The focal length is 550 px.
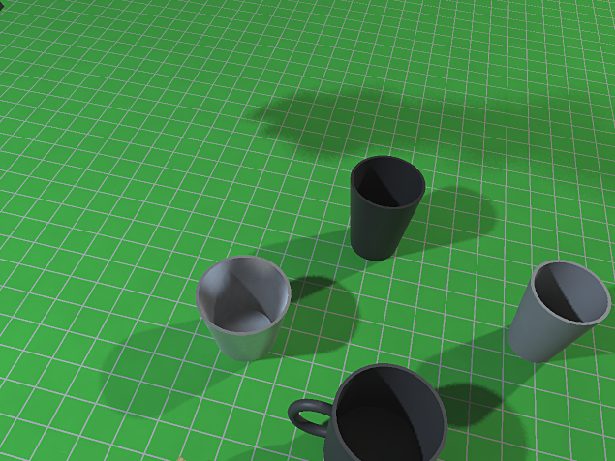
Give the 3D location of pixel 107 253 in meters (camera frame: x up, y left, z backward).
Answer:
(-0.026, 0.230, -0.626)

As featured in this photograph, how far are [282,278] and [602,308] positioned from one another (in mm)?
298

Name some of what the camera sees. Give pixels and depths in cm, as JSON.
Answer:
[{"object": "cup", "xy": [566, 299], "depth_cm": 55.5}, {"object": "mug", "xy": [378, 432], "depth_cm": 50.6}]

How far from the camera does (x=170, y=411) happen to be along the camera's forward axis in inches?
20.16

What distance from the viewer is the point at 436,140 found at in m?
0.782

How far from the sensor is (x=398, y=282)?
0.622 m

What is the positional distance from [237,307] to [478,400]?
0.855ft

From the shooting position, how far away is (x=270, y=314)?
0.570 m

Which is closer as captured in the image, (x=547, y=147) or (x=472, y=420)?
(x=472, y=420)

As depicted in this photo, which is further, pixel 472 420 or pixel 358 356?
pixel 358 356

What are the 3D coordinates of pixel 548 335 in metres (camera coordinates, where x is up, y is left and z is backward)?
(-0.099, -0.226, -0.515)

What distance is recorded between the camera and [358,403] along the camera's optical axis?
0.512 meters

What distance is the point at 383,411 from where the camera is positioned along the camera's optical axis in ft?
1.705

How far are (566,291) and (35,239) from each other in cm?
58.5

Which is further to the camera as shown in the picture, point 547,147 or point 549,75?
point 549,75

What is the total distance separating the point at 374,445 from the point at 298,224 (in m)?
0.276

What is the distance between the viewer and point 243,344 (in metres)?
0.501

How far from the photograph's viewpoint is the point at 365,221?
0.583 metres
